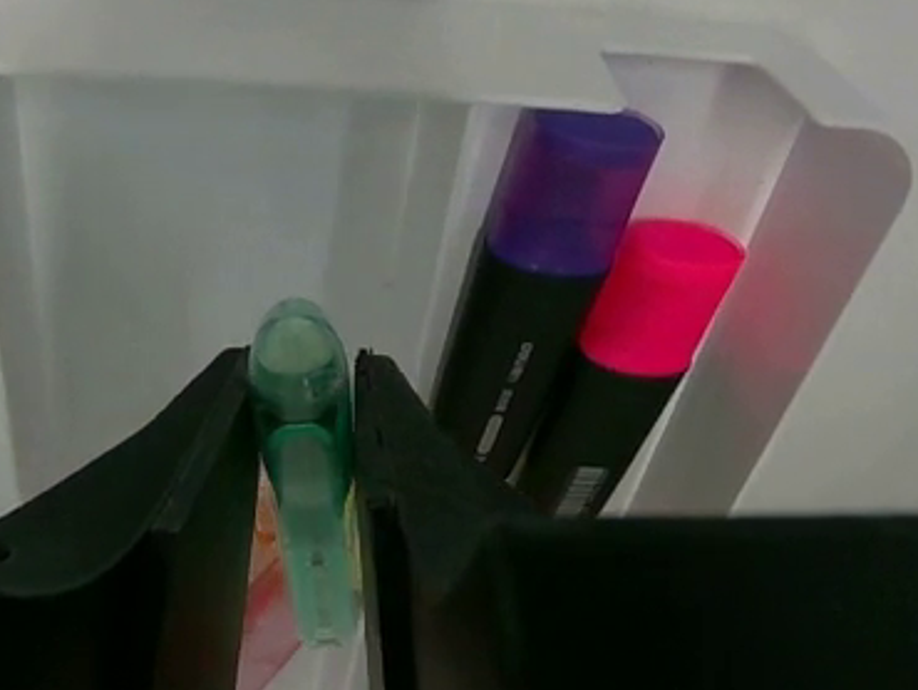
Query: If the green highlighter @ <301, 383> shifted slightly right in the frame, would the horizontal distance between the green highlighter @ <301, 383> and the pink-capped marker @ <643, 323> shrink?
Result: yes
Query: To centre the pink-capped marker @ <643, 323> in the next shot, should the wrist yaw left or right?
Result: right
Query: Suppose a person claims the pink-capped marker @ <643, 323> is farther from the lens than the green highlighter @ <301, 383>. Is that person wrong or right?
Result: right
